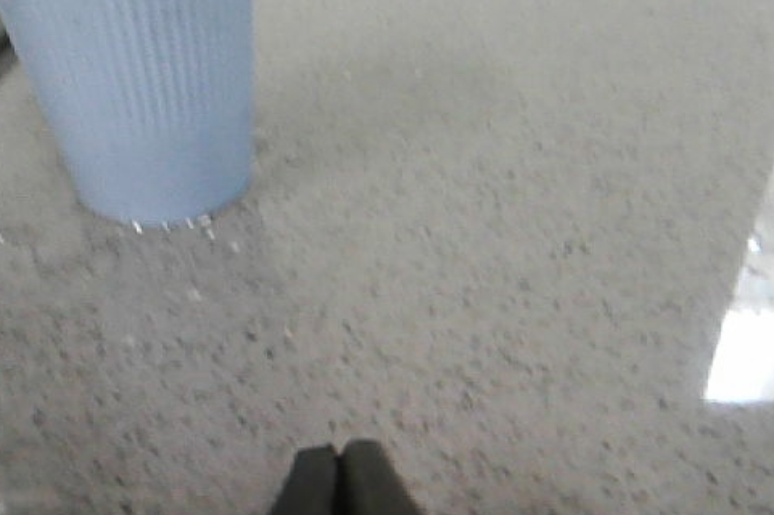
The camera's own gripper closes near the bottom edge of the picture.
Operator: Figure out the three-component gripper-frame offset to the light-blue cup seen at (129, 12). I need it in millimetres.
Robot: 53mm to the left, 66mm up and 112mm forward
